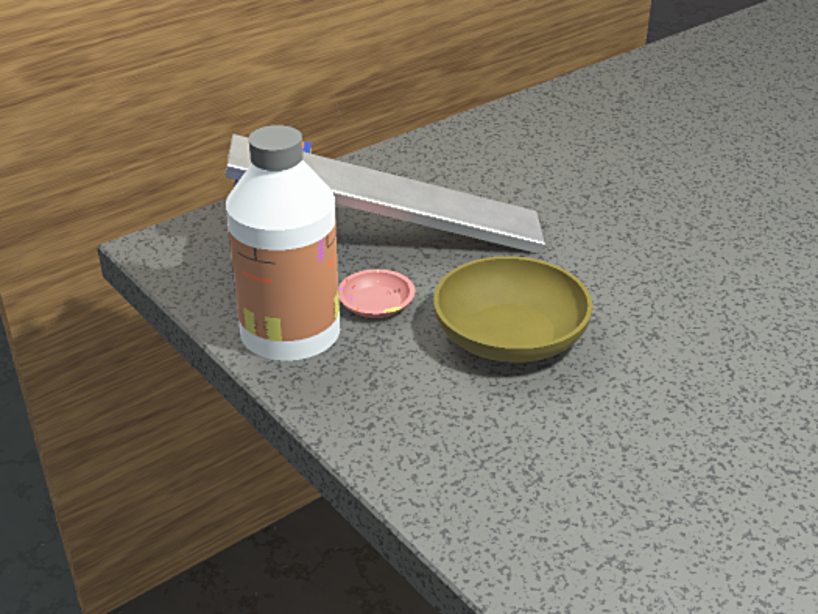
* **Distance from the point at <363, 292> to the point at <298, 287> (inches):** 3.6 inches
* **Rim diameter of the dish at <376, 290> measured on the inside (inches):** 1.7 inches
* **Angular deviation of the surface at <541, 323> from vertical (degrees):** 89°
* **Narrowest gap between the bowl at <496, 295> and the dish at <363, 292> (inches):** 0.8 inches
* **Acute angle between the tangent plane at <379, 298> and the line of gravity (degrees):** 90°
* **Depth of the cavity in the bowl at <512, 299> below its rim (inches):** 0.9 inches
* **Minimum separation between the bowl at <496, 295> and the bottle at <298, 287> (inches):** 2.3 inches
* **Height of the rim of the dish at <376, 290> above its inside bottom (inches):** 0.3 inches
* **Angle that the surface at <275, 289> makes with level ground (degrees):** 90°
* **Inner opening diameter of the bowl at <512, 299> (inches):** 3.6 inches
